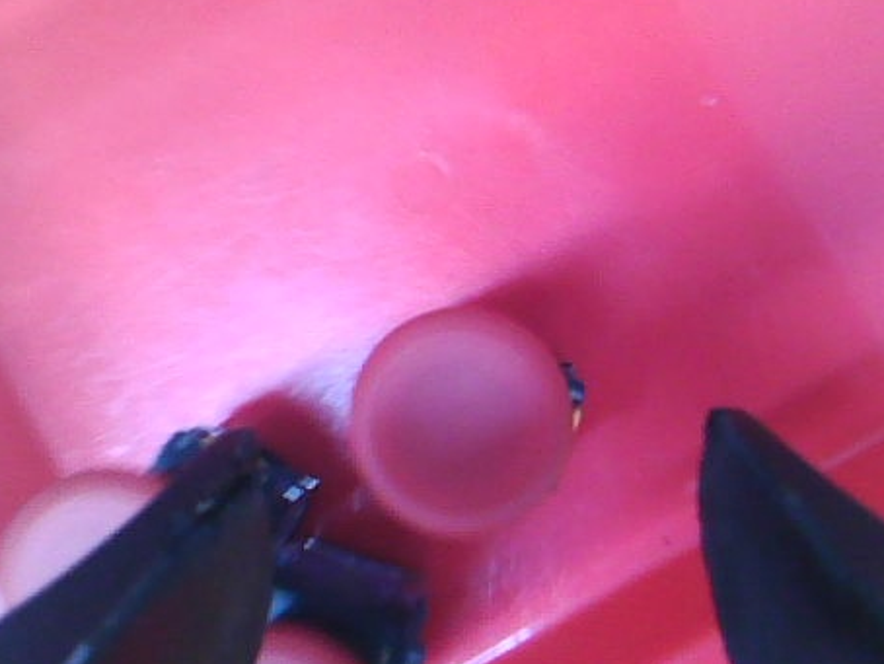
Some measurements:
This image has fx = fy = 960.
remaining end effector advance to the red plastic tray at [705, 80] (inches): 5.5
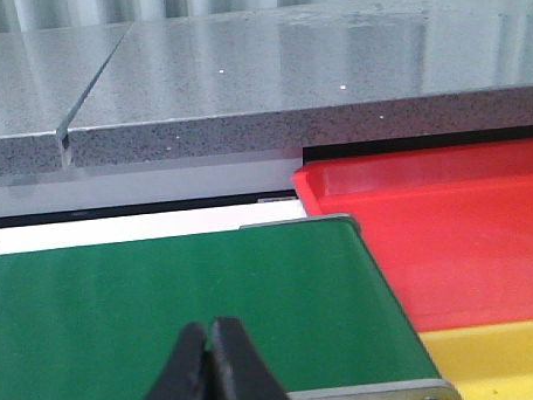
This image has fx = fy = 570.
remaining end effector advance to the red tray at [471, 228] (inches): 13.9
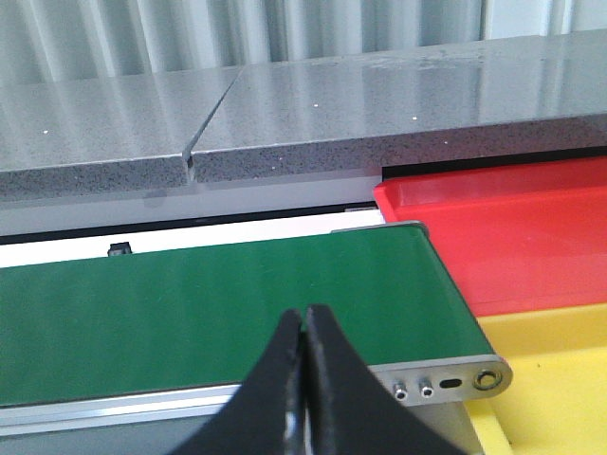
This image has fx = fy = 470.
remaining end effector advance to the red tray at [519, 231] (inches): 14.0
